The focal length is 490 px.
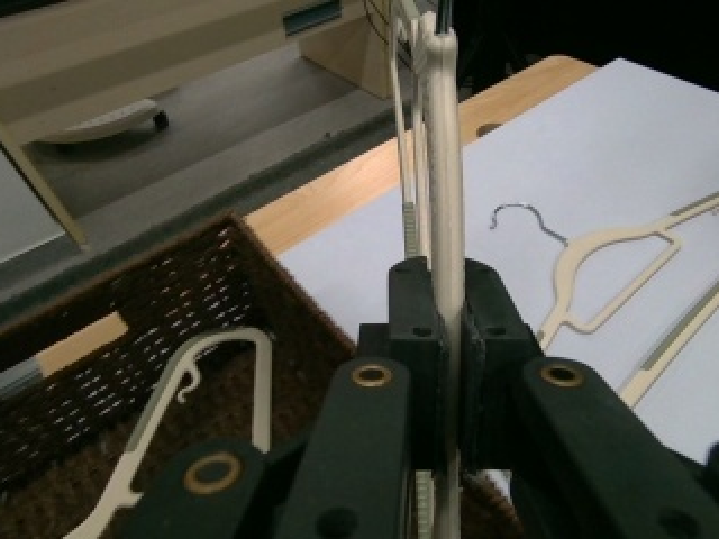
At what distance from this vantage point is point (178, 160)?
166.5cm

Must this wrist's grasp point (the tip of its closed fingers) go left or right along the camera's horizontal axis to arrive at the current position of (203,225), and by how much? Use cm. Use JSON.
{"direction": "left", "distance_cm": 11.8}

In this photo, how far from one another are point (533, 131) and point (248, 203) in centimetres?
105.6

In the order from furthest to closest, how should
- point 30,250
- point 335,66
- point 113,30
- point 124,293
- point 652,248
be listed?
point 335,66 → point 30,250 → point 113,30 → point 652,248 → point 124,293

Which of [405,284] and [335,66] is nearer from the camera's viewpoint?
[405,284]

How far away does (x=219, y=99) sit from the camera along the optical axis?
1.918 m

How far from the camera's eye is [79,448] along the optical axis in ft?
1.145

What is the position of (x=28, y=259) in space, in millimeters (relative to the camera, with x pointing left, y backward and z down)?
(912, -1396, -28)

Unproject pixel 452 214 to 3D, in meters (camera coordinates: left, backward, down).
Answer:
(-0.017, -0.086, -0.010)

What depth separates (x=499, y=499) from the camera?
188 mm

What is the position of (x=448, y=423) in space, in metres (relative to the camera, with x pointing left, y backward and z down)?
(-0.016, -0.087, 0.028)

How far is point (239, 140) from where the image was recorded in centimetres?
171.1

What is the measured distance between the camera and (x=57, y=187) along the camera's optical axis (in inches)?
63.82

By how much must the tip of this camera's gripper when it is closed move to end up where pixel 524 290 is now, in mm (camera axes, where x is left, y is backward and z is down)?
(-126, -299, 11)

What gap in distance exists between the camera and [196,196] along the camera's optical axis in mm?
1521

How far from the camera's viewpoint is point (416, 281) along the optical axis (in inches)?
3.84

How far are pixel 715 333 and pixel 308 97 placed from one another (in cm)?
172.5

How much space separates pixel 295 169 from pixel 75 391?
4.285 feet

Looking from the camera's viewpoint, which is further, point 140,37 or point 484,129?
point 140,37

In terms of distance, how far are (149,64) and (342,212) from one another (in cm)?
103.6

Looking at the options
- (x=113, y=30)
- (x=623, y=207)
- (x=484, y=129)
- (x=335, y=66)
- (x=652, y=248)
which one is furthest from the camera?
(x=335, y=66)

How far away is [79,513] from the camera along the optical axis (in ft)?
1.047

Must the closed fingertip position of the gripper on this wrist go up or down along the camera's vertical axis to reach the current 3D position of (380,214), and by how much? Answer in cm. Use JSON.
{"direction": "up", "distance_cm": 6.3}

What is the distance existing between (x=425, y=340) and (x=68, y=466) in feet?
1.167

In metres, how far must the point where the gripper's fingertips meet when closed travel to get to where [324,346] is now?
0.174

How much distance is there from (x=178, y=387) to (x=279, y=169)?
1278 mm

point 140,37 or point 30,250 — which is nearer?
point 140,37
